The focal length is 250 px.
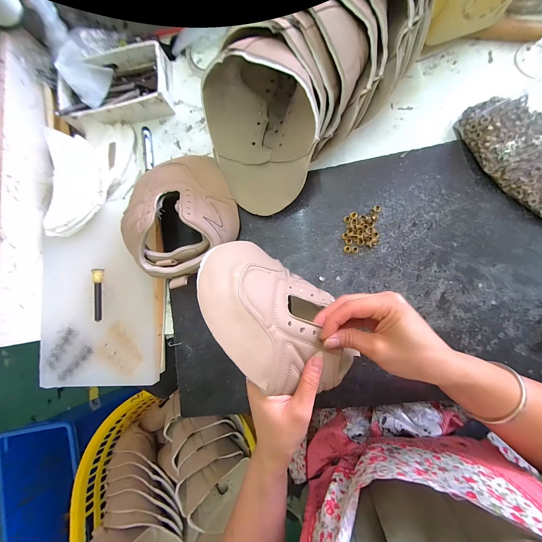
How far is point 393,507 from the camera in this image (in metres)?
0.20

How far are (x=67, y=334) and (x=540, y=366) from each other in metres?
0.68

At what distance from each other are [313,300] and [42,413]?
1.71m

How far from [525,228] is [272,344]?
0.37 meters

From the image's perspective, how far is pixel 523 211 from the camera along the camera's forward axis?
33.1 centimetres

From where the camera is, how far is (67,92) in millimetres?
428

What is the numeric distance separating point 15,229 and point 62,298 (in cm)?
12.4

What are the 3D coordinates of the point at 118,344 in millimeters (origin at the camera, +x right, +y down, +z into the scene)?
(-242, 117, 400)

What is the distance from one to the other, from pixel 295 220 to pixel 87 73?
426 millimetres

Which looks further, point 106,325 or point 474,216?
point 106,325

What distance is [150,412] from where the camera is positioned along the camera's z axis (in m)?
0.79

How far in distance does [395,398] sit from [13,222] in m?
0.62

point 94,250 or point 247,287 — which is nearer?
point 247,287

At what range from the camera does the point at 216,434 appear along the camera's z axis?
0.64 m

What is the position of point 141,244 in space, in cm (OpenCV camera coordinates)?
(-16.3, -3.3, 31.8)

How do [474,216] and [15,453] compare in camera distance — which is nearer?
[474,216]

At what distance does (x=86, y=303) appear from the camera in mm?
406

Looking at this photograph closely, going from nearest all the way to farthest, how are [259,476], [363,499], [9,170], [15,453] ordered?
[363,499]
[259,476]
[9,170]
[15,453]

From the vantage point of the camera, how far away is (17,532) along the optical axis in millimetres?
756

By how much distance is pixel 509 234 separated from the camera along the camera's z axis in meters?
0.33

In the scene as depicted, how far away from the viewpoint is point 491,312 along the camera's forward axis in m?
0.33

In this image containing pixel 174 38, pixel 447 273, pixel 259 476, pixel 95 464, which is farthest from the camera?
pixel 95 464

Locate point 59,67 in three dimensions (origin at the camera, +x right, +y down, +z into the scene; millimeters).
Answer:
(-345, -332, 412)
